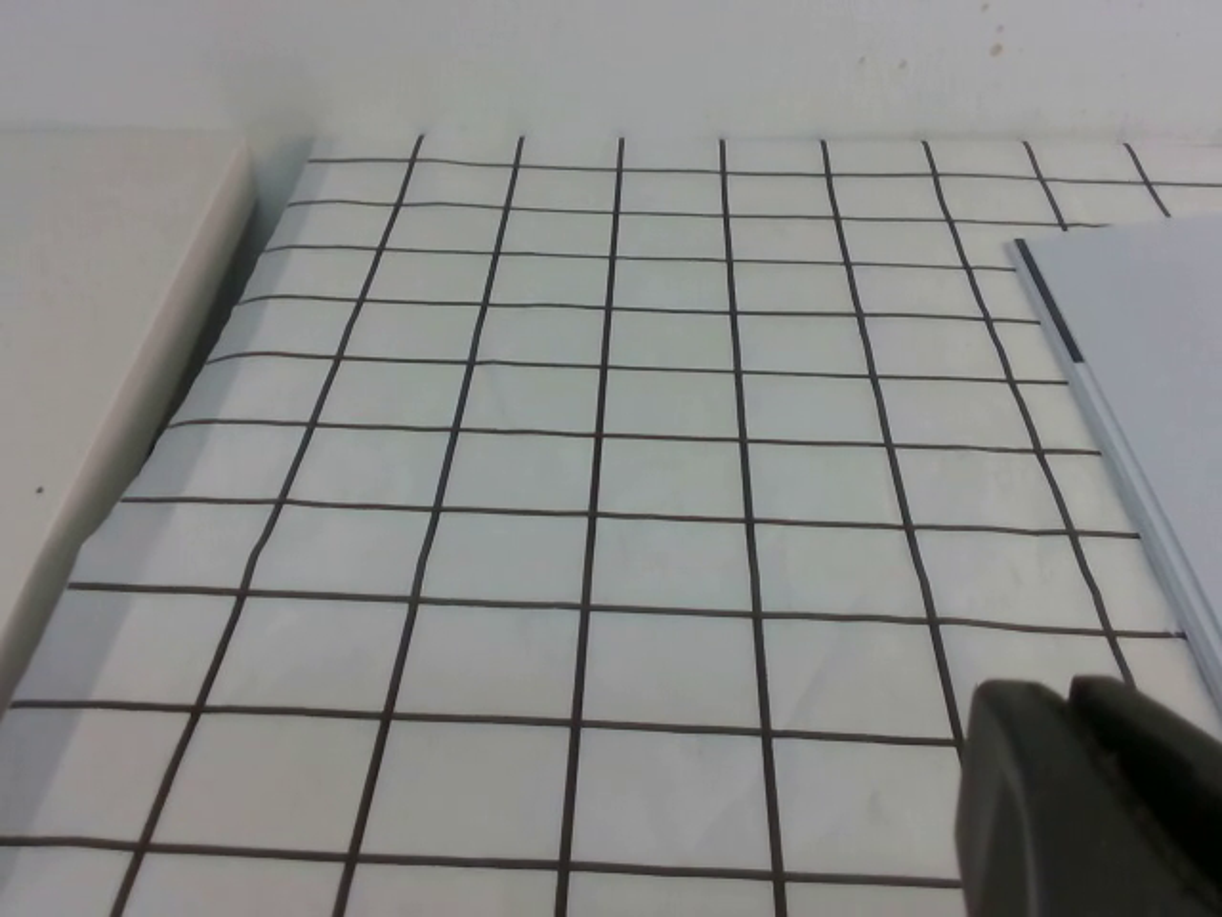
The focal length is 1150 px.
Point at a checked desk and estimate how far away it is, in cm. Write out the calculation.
Location: (575, 480)
Edge pixels: (102, 526), (1133, 526)
Size in pixels = 1133 - 102 = 1031 px
True size ≈ 32.4 cm
Depth = focal length · true size / size in pixels = 1150 · 32.4 / 1031 = 36.1 cm
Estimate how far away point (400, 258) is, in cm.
49.3
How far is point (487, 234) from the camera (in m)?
0.509
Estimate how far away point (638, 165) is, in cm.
56.1
